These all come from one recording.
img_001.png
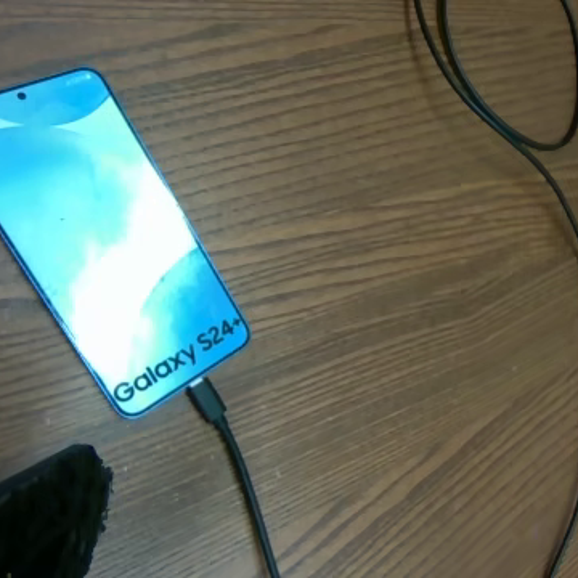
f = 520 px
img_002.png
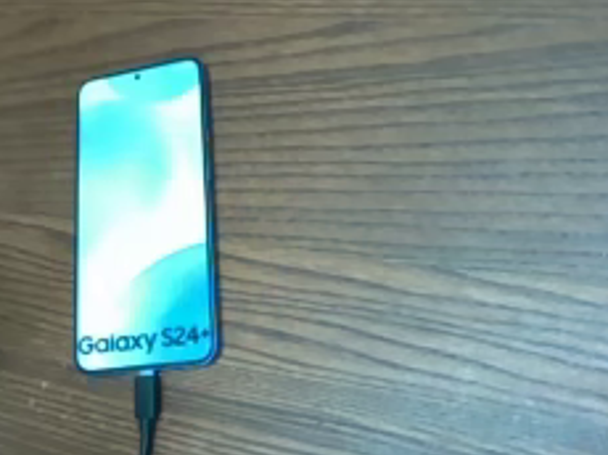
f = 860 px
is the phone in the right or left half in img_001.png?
Left.
